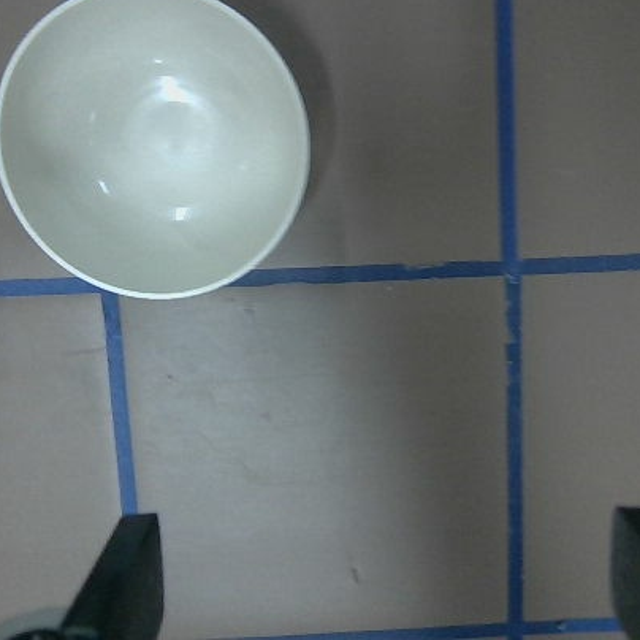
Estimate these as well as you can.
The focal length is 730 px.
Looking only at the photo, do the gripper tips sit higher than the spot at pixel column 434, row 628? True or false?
true
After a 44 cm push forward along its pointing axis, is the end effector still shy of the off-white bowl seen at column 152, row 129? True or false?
false
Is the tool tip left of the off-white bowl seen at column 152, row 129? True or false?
false
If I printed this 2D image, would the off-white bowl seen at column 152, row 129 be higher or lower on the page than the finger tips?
higher
